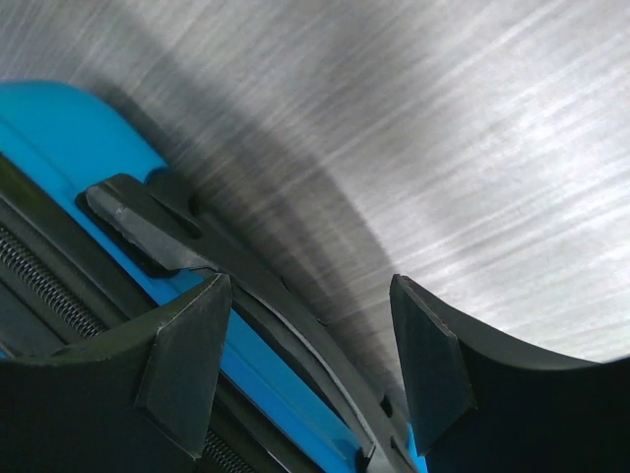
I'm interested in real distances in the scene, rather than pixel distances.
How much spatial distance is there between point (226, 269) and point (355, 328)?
0.119m

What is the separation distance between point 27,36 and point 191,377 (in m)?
0.242

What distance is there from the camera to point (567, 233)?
0.192m

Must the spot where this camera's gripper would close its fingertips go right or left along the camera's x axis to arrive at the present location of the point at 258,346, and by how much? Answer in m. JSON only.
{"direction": "left", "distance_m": 0.024}

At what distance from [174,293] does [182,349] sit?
7.7cm

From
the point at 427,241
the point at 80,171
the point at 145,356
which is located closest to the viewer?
the point at 145,356

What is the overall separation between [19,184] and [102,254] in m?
0.040

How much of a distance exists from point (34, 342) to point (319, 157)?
15.3cm

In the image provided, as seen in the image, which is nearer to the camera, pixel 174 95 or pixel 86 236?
pixel 86 236

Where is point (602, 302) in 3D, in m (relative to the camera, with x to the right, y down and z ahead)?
(0.152, 0.035, 0.202)

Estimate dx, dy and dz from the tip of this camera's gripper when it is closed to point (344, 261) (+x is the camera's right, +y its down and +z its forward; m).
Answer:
(0.020, -0.002, 0.085)

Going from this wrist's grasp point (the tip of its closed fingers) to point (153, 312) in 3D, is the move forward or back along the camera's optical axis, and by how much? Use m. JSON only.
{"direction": "back", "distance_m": 0.049}

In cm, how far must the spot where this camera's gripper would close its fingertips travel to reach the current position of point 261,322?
3.5

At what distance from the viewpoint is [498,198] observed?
0.194 m

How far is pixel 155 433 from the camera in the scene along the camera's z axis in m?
0.081

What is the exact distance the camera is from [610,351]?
0.213 meters

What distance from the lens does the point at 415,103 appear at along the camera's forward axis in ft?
0.611

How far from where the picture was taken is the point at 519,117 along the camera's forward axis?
0.176 metres

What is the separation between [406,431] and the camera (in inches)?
9.20

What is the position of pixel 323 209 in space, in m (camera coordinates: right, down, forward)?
(0.004, -0.015, 0.223)

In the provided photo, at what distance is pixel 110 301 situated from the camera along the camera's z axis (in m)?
0.151

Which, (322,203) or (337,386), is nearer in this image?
(337,386)

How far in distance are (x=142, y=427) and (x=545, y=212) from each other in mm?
195

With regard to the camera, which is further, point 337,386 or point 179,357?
point 337,386

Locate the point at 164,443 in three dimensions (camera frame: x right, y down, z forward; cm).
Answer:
(-3.4, 4.7, 8.6)

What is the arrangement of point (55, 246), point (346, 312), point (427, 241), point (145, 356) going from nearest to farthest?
point (145, 356)
point (55, 246)
point (427, 241)
point (346, 312)

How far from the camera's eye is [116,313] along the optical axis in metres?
0.151
